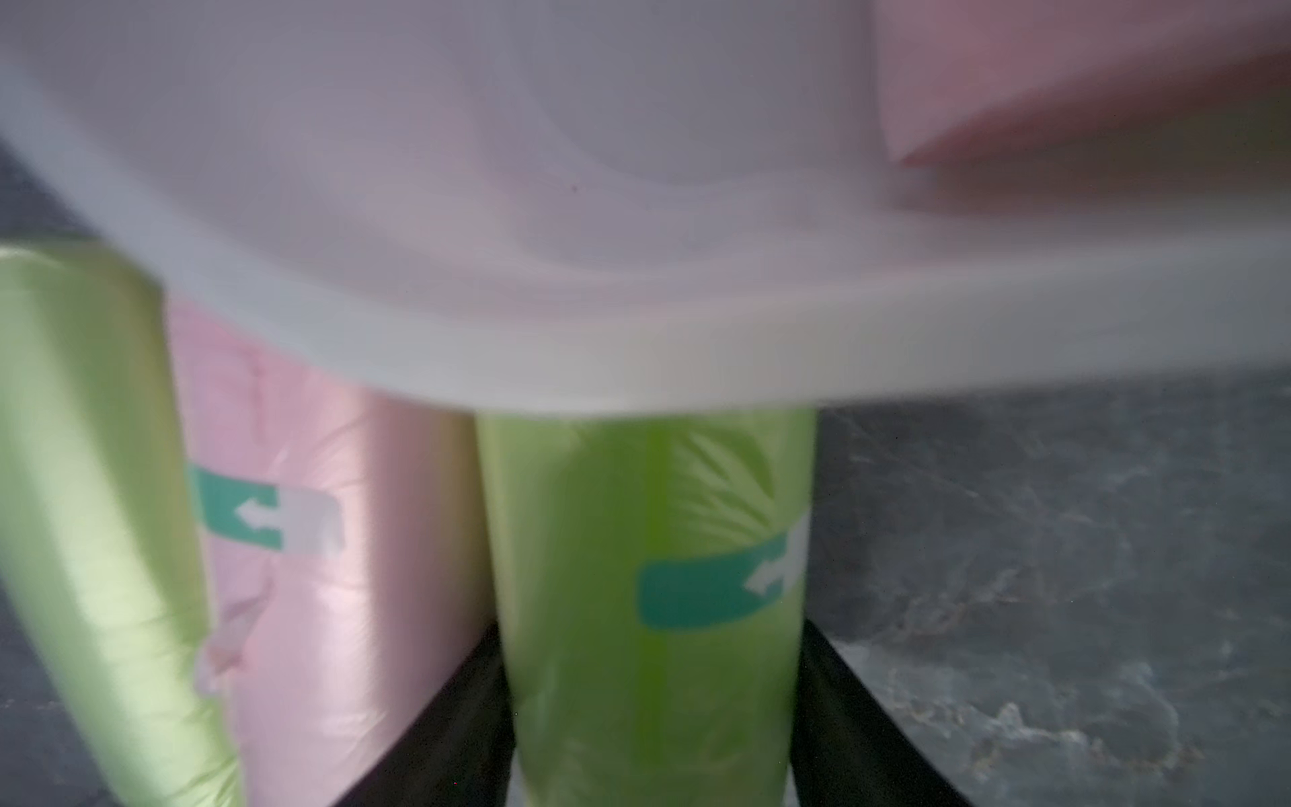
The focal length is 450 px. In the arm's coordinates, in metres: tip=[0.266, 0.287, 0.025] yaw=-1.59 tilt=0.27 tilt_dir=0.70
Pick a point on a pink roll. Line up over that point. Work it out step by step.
Pink roll: pixel (333, 472)
Where the gripper would land: (649, 653)
Gap right in the image ≈ -0.044 m
Gap up in the image ≈ 0.044 m
Image right, in the arm's axes = (cos(yaw), sin(yaw)) = (cos(-1.59), sin(-1.59)) = (-0.019, -1.000)
Image up, in the arm's axes = (-sin(yaw), cos(yaw)) = (1.000, -0.019)
Move = gap right * image right + gap up * image up = -0.044 * (-0.019, -1.000) + 0.044 * (1.000, -0.019) = (0.045, 0.043) m
Target = tip + move = (0.266, 0.287) + (0.045, 0.043) = (0.311, 0.330) m
Distance to move = sqrt(0.045^2 + 0.043^2) = 0.062 m
Already lined up (within 0.02 m)? 0.062 >= 0.02, so no
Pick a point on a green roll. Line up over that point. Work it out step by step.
Green roll: pixel (661, 657)
Where the gripper would land: (649, 653)
Gap right in the image ≈ 0.007 m
Gap up in the image ≈ 0.024 m
Image right, in the arm's axes = (cos(yaw), sin(yaw)) = (cos(-1.59), sin(-1.59)) = (-0.019, -1.000)
Image up, in the arm's axes = (-sin(yaw), cos(yaw)) = (1.000, -0.019)
Move = gap right * image right + gap up * image up = 0.007 * (-0.019, -1.000) + 0.024 * (1.000, -0.019) = (0.024, -0.007) m
Target = tip + move = (0.266, 0.287) + (0.024, -0.007) = (0.290, 0.280) m
Distance to move = sqrt(0.024^2 + (-0.007)^2) = 0.025 m
Already lined up (within 0.02 m)? 0.025 >= 0.02, so no
